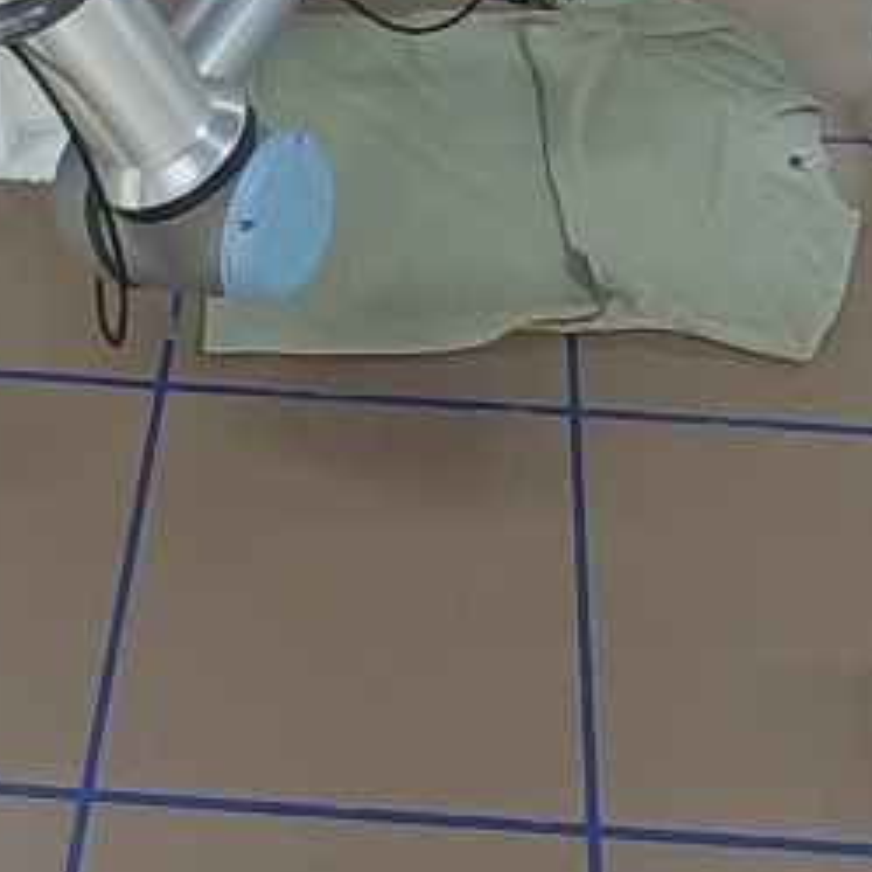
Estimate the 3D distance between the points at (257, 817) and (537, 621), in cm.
29.2
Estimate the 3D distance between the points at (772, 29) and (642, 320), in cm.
52.7
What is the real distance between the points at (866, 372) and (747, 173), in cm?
28.2
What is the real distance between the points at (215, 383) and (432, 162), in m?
0.38
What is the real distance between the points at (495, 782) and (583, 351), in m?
0.45
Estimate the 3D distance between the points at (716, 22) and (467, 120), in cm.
35.7
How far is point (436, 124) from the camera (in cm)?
146.2
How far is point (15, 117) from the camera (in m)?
1.40
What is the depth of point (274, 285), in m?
0.87
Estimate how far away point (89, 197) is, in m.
0.91
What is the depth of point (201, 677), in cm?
108.3
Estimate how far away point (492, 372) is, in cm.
126.6
